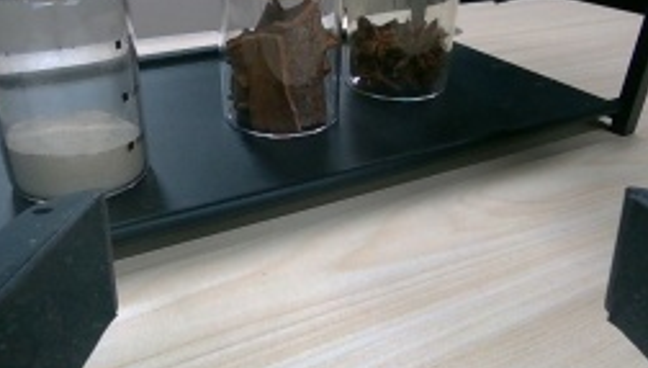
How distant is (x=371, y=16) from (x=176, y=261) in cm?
18.3

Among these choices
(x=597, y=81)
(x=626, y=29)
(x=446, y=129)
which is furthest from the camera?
(x=626, y=29)

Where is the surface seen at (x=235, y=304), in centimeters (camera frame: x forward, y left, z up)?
(19.4, 3.1, -4.2)

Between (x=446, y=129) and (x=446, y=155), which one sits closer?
(x=446, y=155)

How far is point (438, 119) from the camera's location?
1.024 feet

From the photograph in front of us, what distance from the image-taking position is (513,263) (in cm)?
21.8

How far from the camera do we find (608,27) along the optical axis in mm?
557

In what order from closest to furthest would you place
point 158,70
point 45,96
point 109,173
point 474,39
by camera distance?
point 45,96 → point 109,173 → point 158,70 → point 474,39

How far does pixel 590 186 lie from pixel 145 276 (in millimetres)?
208

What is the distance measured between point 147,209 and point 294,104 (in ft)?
0.305

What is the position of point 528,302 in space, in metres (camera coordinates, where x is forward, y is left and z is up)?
(0.199, -0.072, -0.042)

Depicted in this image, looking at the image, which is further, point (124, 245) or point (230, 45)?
point (230, 45)

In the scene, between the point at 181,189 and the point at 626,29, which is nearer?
the point at 181,189

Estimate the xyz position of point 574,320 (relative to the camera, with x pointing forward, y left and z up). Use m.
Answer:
(0.191, -0.085, -0.046)

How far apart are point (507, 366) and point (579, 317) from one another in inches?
1.50

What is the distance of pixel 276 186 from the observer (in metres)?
0.236

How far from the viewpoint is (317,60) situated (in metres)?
0.275

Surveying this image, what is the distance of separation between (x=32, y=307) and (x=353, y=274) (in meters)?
0.148

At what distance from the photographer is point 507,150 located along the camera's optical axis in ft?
0.999

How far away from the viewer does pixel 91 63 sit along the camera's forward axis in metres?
0.202

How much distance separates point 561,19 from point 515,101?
0.302 m

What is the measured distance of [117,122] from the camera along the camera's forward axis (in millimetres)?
219

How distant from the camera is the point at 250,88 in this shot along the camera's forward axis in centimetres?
27.7
